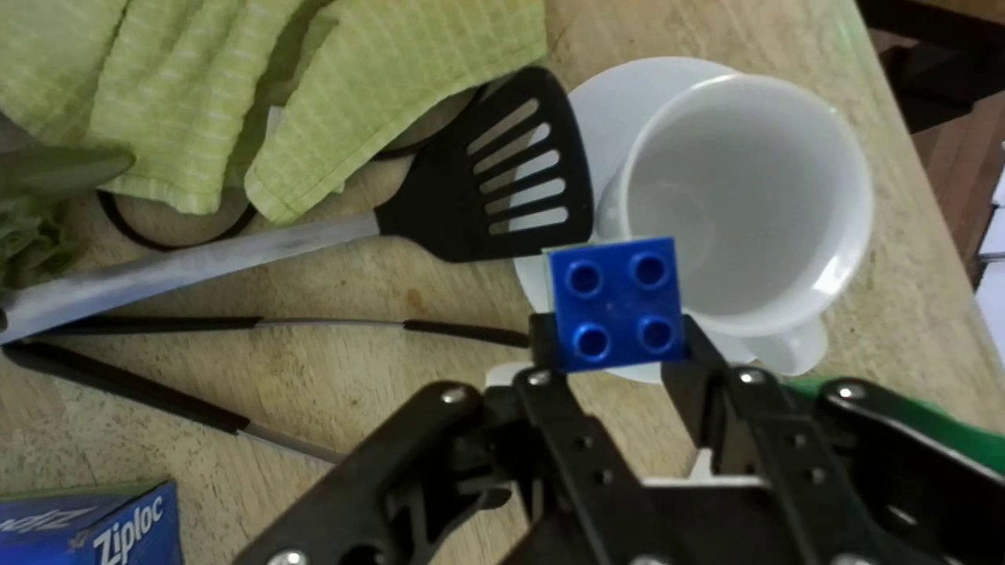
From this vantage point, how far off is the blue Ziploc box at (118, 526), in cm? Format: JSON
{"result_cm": 26.5}
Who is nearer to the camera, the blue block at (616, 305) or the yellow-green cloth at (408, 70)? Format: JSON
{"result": "blue block"}
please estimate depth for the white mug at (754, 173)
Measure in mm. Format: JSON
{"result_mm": 260}
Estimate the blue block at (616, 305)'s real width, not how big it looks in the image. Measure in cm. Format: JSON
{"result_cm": 3.3}
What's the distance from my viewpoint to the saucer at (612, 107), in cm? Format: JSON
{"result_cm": 30.7}
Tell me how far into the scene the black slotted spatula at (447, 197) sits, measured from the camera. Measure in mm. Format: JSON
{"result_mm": 305}
